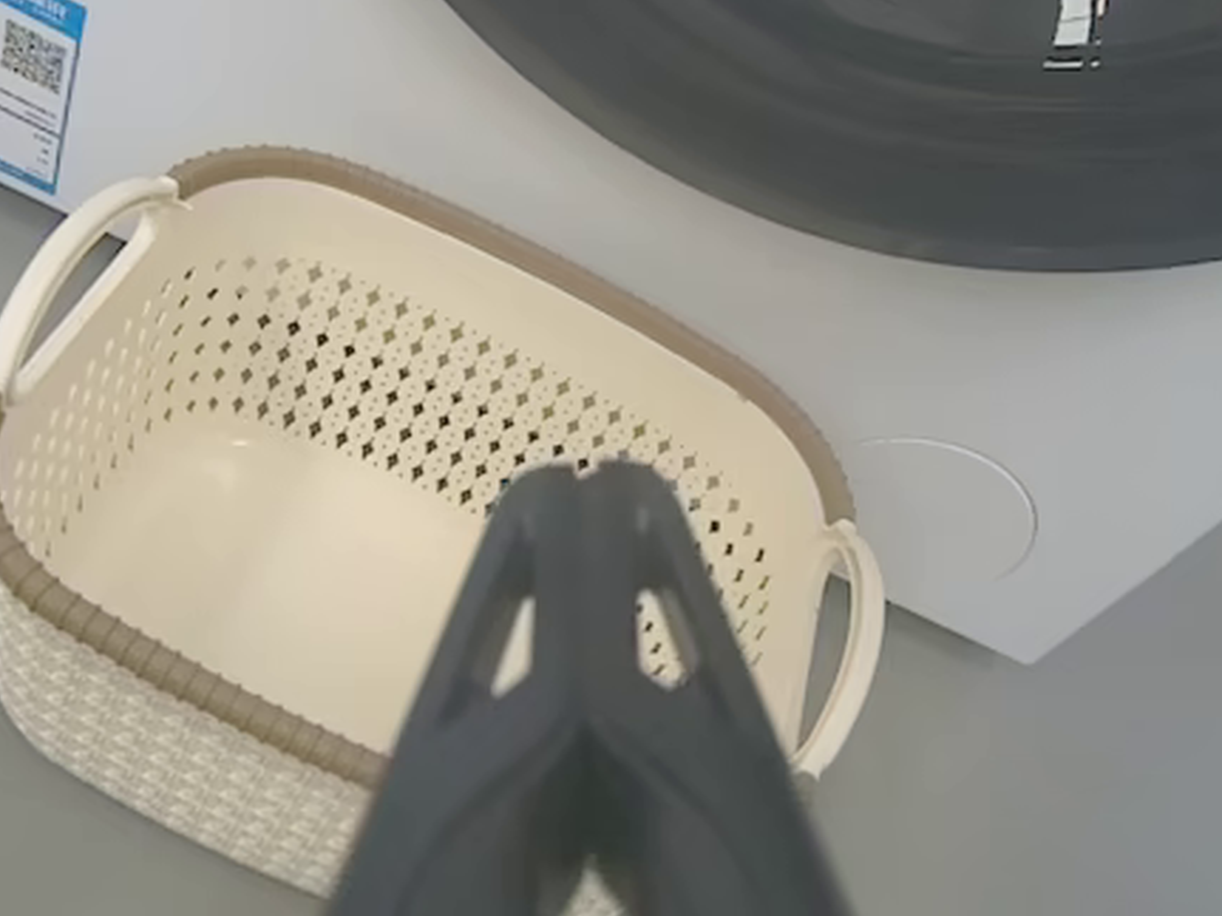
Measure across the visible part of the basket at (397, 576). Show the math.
Real span ≈ 23.3 cm
Edges: (253, 866), (556, 259)
Span in pixels = √((556 - 253)² + (866 - 259)²) = 678 px
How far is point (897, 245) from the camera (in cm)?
45.6
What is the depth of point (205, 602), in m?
0.52
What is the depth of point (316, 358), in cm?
56.6
